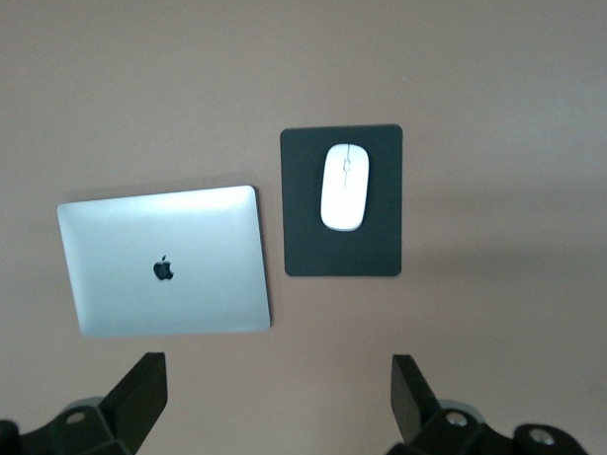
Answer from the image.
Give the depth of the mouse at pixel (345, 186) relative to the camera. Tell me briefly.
It's about 51.2 centimeters away.
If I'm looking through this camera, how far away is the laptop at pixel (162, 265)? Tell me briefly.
56.3 centimeters, roughly.
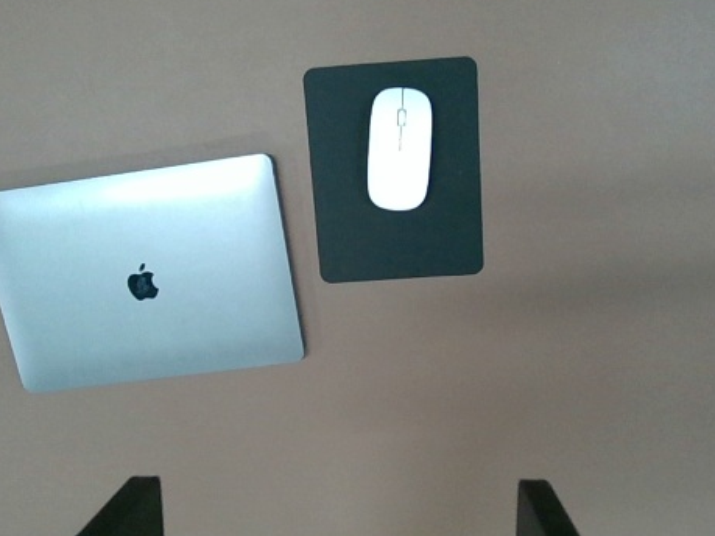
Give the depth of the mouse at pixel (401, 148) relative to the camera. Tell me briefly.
It's about 57.3 centimeters away.
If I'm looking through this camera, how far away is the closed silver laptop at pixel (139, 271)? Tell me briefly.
61.5 centimeters, roughly.
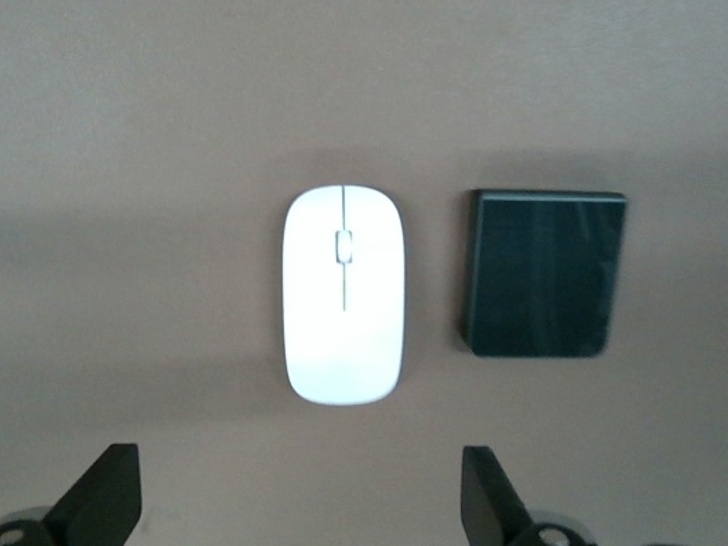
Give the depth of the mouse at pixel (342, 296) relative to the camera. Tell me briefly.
It's about 25.6 centimeters away.
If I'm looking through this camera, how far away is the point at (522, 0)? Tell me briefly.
25.2 centimeters, roughly.
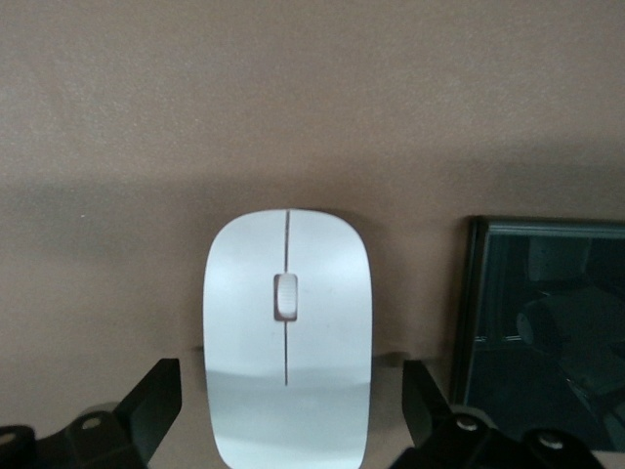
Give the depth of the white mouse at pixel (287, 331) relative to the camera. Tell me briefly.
It's about 12.1 centimeters away.
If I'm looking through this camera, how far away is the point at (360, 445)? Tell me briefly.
13.2 centimeters, roughly.
